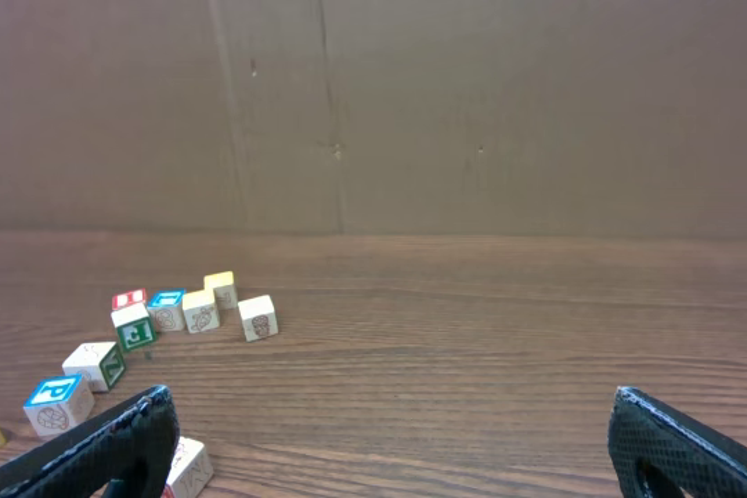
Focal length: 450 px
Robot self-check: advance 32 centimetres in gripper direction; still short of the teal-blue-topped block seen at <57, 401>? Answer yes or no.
No.

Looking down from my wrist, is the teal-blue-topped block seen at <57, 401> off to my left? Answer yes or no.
Yes.

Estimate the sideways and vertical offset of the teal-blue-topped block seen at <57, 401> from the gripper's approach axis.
24.6 centimetres to the left, then 16.8 centimetres down.

